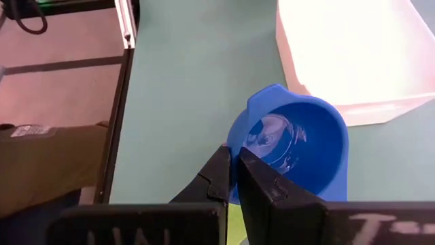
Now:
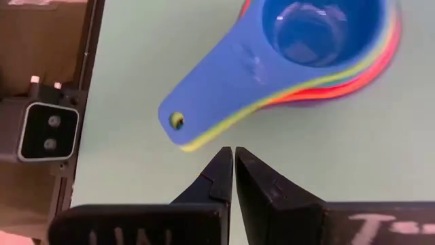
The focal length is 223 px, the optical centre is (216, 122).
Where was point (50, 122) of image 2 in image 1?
out of view
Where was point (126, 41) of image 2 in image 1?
[135, 179]
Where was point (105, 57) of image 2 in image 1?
[118, 193]
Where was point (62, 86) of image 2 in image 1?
hidden
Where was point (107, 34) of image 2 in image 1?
[120, 174]
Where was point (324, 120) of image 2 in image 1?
hidden
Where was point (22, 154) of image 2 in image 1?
out of view
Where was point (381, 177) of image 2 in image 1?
out of view
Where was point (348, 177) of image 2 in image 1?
out of view
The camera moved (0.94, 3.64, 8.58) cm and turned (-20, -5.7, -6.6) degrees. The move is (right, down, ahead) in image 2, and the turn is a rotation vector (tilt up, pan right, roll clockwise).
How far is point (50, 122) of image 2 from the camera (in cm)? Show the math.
In image 1: out of view, so can't triangulate
Depth by eye: about 17.4 cm
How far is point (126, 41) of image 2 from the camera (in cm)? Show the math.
In image 1: (135, 179)
Lens distortion: small
Without the rotation = (135, 179) rotated by (20, 5.7, 6.6) degrees = (159, 92)
Shift in y = 92 - 41 = 51 px
Pixels from centre = 92 - 122 = -30 px
Depth = (focal length * move down - pixels from centre * move ahead) / shift = (223 * 3.64 - (-30) * 8.58) / 51 = (811.72 - (-257.4)) / 51 = 1069.12 / 51 = 21.0 cm
